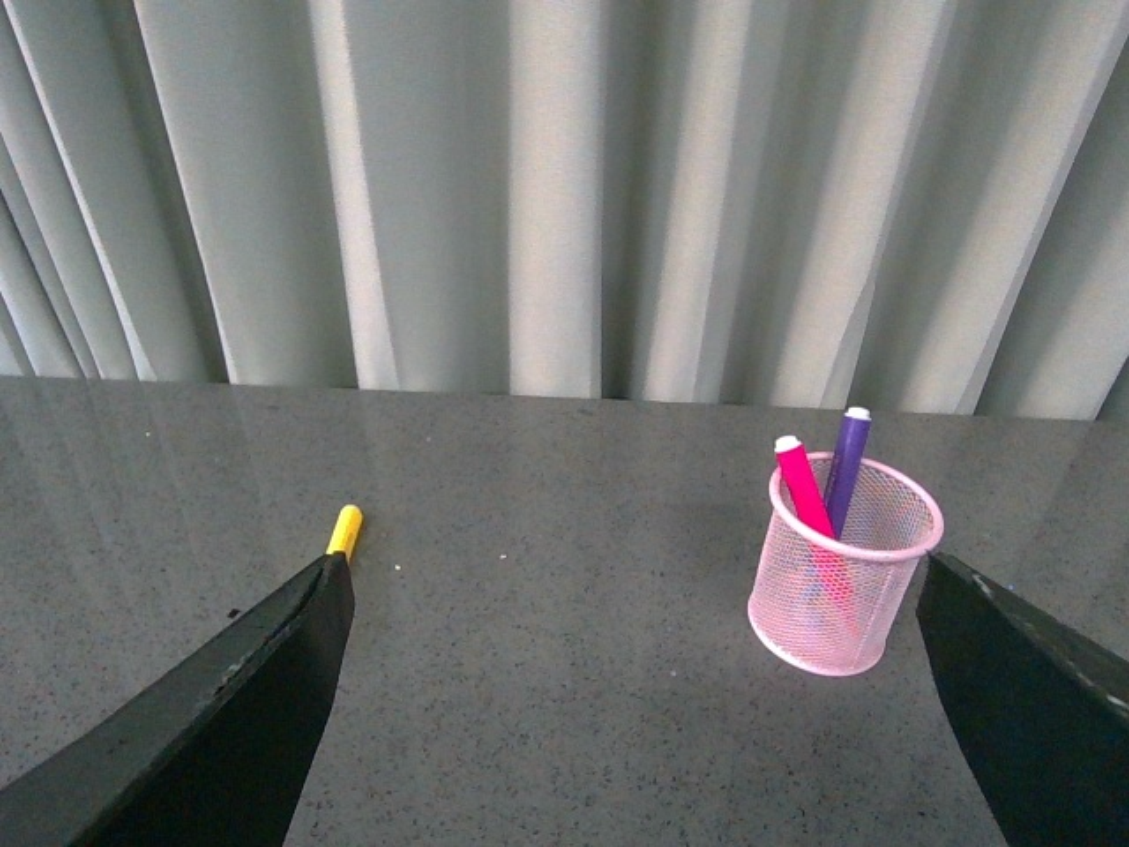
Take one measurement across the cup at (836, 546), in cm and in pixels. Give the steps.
Real size ≈ 12.5 cm
Opposite edges: (782, 657), (878, 462)
Size in pixels = √((878 - 782)² + (657 - 462)²) = 217 px
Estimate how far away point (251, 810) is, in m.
0.075
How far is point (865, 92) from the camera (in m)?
0.527
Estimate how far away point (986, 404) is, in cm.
69.6
